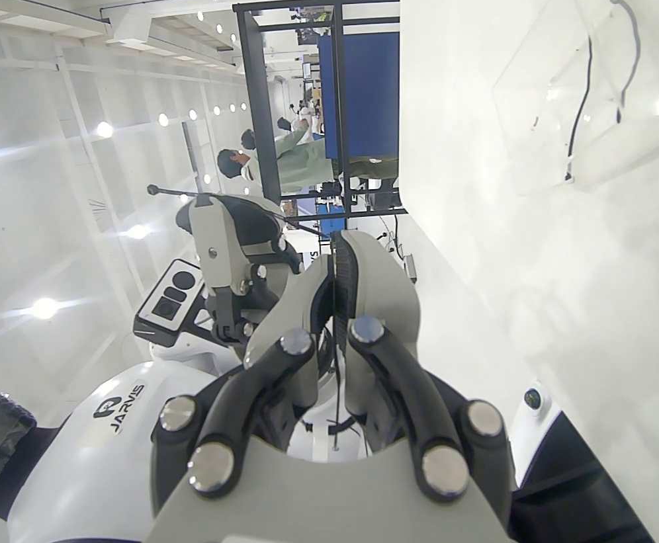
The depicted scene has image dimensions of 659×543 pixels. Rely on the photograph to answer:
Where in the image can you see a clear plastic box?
[605, 96]

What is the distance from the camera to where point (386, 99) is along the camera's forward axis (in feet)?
5.457

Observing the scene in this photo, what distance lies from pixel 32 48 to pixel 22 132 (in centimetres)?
100.8

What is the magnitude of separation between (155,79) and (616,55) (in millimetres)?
6455

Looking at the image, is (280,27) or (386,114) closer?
(280,27)

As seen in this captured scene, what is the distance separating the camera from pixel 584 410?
0.228 m

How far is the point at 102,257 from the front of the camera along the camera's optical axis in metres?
3.898

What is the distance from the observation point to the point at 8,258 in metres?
2.847

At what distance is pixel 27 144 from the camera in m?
2.990

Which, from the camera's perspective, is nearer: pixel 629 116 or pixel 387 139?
pixel 629 116

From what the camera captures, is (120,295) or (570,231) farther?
(120,295)

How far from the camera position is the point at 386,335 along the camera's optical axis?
3.46 inches

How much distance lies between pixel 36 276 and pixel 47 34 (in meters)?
2.832

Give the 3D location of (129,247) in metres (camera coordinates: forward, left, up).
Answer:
(4.359, 2.818, 0.331)

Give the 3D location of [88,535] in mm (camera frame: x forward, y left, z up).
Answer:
(306, 248, -274)

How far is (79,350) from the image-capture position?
3.611m

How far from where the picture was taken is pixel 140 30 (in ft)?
13.218

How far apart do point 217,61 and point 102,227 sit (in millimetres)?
4119
